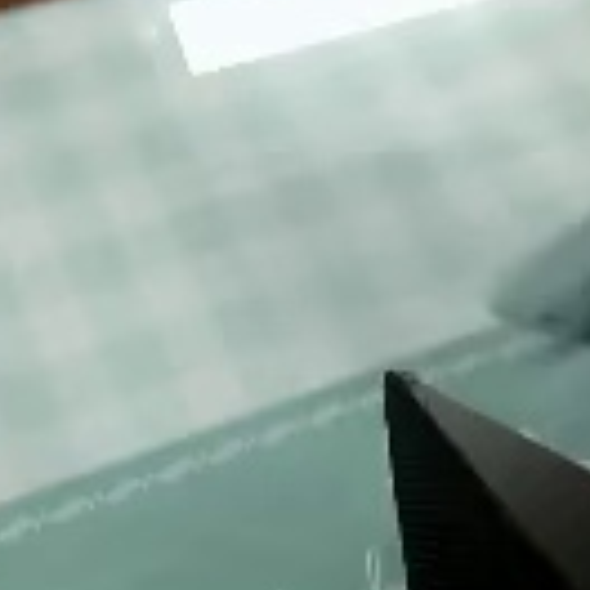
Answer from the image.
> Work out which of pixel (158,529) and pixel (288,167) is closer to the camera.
pixel (158,529)
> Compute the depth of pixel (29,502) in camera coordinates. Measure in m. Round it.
0.65
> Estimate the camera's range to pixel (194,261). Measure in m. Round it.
0.73
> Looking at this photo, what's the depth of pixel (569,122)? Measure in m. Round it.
0.83
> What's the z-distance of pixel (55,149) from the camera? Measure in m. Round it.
0.76
